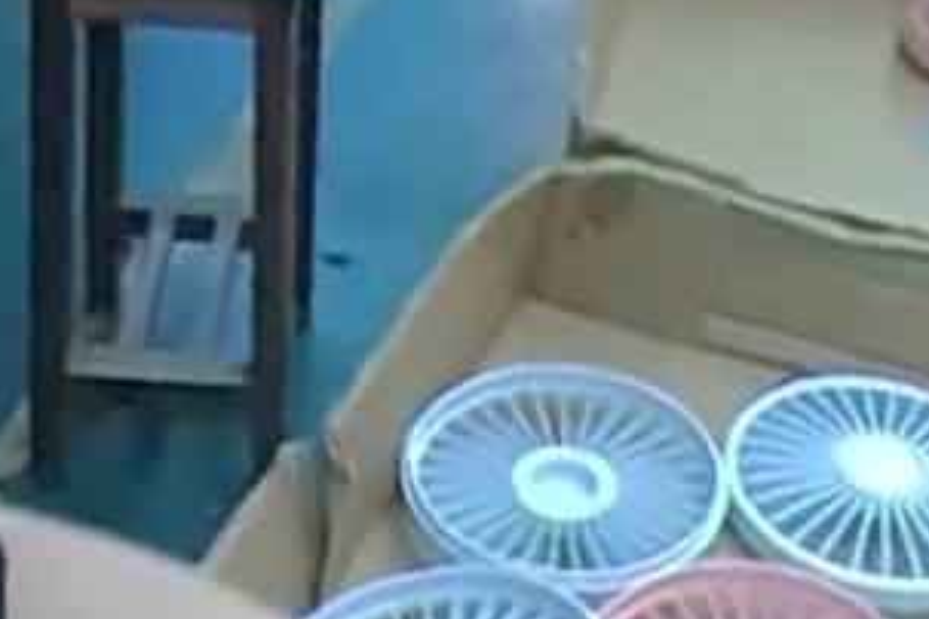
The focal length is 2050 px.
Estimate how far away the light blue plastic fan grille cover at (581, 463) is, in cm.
57.4
